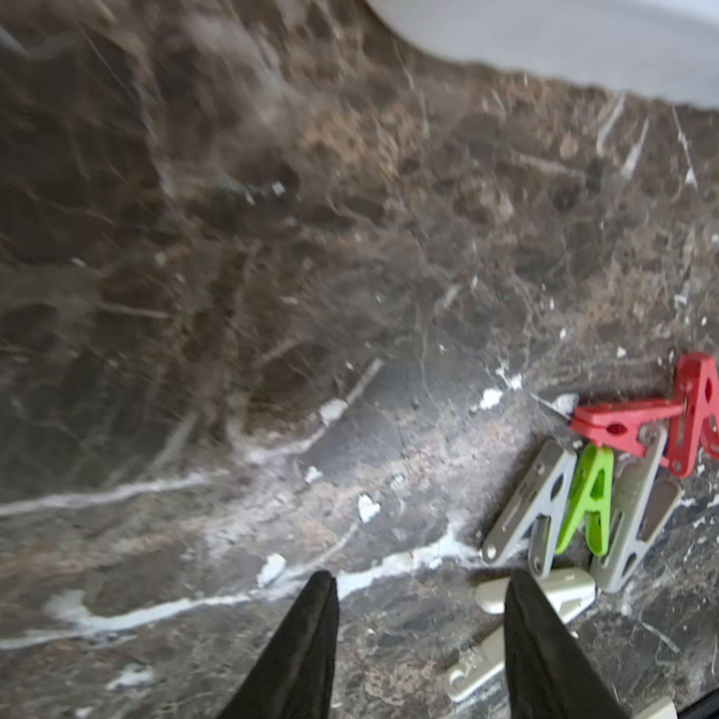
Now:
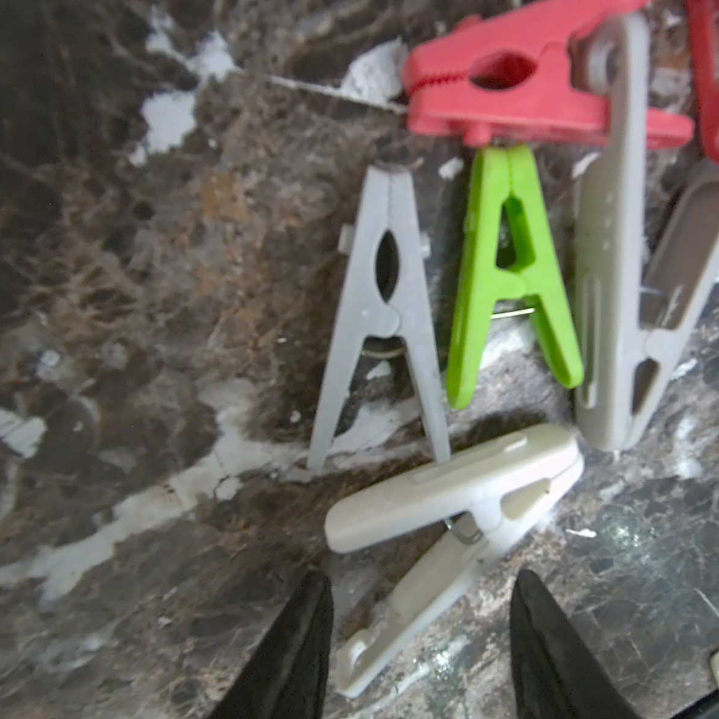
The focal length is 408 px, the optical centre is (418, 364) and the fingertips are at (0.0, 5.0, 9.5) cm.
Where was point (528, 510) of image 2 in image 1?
[568, 613]
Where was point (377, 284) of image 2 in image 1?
[550, 493]
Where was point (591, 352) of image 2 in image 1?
[612, 542]
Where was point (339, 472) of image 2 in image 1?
[484, 568]
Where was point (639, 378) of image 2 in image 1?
[628, 560]
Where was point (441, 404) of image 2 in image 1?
[553, 550]
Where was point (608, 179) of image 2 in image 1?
[640, 476]
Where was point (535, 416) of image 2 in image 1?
[572, 563]
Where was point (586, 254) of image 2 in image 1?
[620, 500]
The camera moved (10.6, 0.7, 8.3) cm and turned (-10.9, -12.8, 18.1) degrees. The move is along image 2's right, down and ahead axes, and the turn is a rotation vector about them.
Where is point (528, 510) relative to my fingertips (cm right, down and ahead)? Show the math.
Match in image 1: (568, 613)
Lens distortion: small
With the camera's turn undone = (568, 613) rotated by (10.9, 12.8, -18.1) degrees = (728, 468)
Disparity in x = 728 − 528 = 200 px
Pixels from centre = 728 − 418 = 310 px
Depth = (focal length × move right − pixels from centre × move ahead) / disparity = (408 × 10.6 − 310 × 8.3) / 200 = (4324.8 − 2573) / 200 = 1751.8 / 200 = 8.8 cm
Right of the camera ≈ 2.3 cm
Down from the camera ≈ 2.9 cm
Offset = (right, down, depth) − fingertips = (2.3, 2.9, 8.8) − (0.0, 5.0, 9.5) = (2.3, -2.1, -0.7) cm
Would the fingertips close on that exact spot? no
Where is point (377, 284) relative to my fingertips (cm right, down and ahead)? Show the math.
Match in image 1: (550, 493)
Lens distortion: small
With the camera's turn undone = (550, 493) rotated by (10.9, 12.8, -18.1) degrees = (678, 357)
Disparity in x = 678 − 377 = 301 px
Pixels from centre = 678 − 418 = 260 px
Depth = (focal length × move right − pixels from centre × move ahead) / disparity = (408 × 10.6 − 260 × 8.3) / 301 = (4324.8 − 2158) / 301 = 2166.8 / 301 = 7.2 cm
Right of the camera = (x − centre x) × depth / focal length = (377 − 418) × 7.2 / 408 = -0.7 cm
Down from the camera = (y − centre y) × depth / focal length = (284 − 364) × 7.2 / 408 = -1.4 cm
Offset = (right, down, depth) − fingertips = (-0.7, -1.4, 7.2) − (0.0, 5.0, 9.5) = (-0.7, -6.4, -2.3) cm
Would the fingertips close on that exact spot? no
